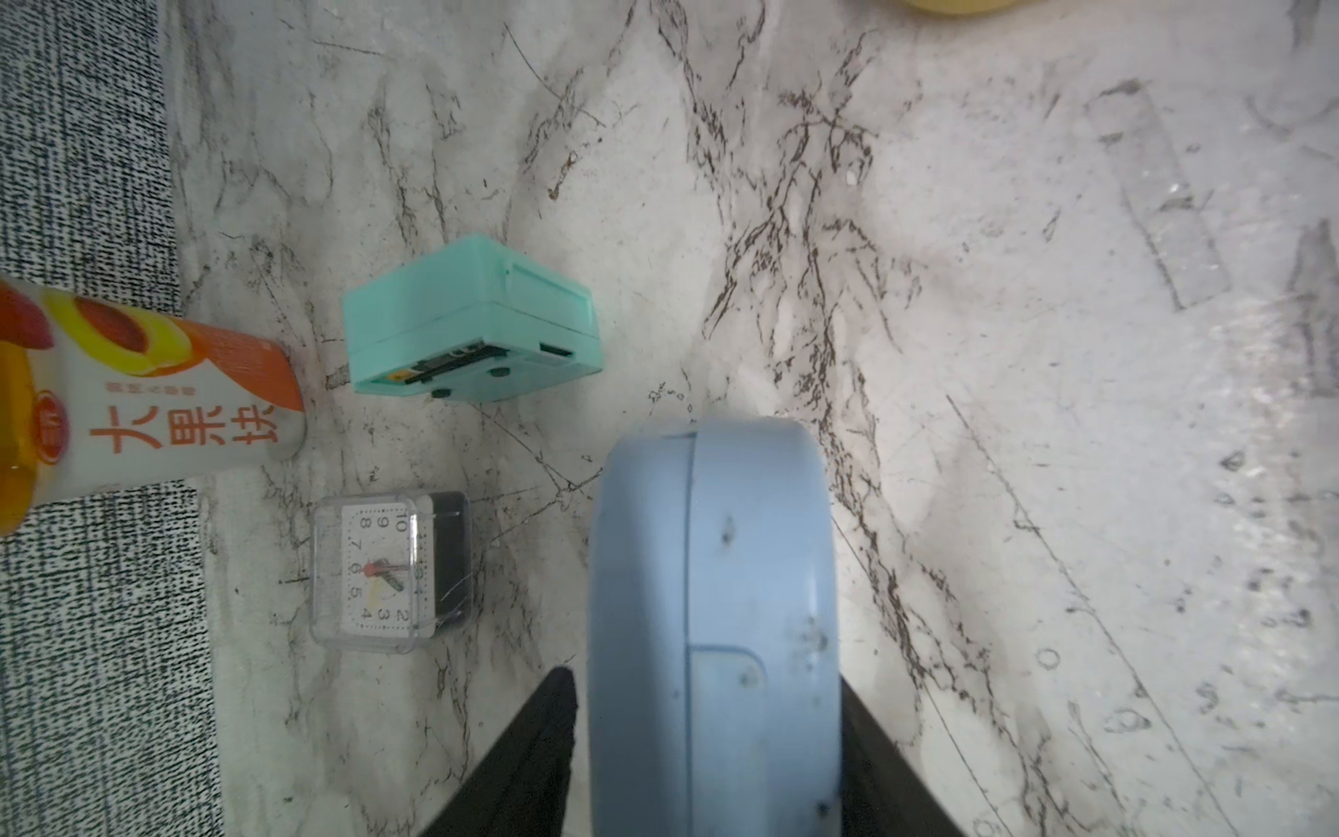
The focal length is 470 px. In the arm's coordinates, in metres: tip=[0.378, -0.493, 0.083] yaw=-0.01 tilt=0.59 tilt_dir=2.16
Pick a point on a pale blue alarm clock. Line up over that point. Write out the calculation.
Pale blue alarm clock: at (714, 615)
Where the gripper would land: (685, 691)
Error right in the picture ≈ 0.014 m
Error up in the picture ≈ 0.025 m
Picture right, in the arm's axes = (cos(yaw), sin(yaw)) = (cos(-0.01), sin(-0.01)) = (1.000, -0.010)
Picture up, in the arm's axes = (-sin(yaw), cos(yaw)) = (0.010, 1.000)
Move = error right · picture right + error up · picture up = 0.014 · (1.000, -0.010) + 0.025 · (0.010, 1.000) = (0.014, 0.025) m
New position = tip + move = (0.378, -0.493) + (0.014, 0.025) = (0.392, -0.468) m
Length of the move = √(0.014² + 0.025²) = 0.029 m
Lined up to begin with (within 0.02 m)? 0.029 ≥ 0.02, so no
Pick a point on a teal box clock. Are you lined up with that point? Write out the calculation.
Teal box clock: at (471, 326)
Where the gripper would land: (685, 691)
Error right in the picture ≈ -0.061 m
Error up in the picture ≈ 0.074 m
Picture right, in the arm's axes = (cos(yaw), sin(yaw)) = (cos(-0.01), sin(-0.01)) = (1.000, -0.010)
Picture up, in the arm's axes = (-sin(yaw), cos(yaw)) = (0.010, 1.000)
Move = error right · picture right + error up · picture up = -0.061 · (1.000, -0.010) + 0.074 · (0.010, 1.000) = (-0.060, 0.075) m
New position = tip + move = (0.378, -0.493) + (-0.060, 0.075) = (0.318, -0.418) m
Length of the move = √((-0.060)² + 0.075²) = 0.096 m
Lined up (within 0.02 m)? 0.096 ≥ 0.02, so no
